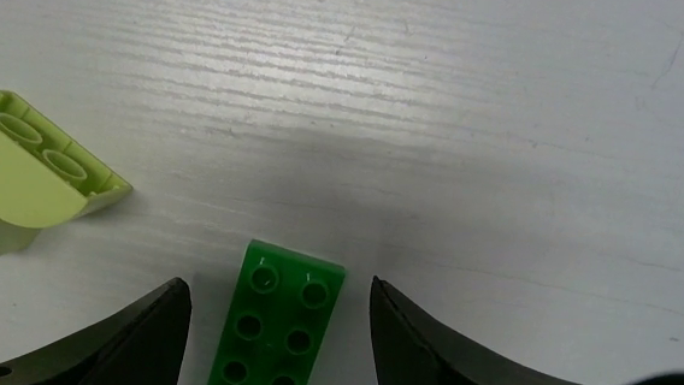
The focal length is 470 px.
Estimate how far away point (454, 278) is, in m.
0.155
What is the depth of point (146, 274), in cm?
15.7
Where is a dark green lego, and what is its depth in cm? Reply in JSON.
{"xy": [287, 291], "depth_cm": 14.7}
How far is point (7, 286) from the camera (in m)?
0.159
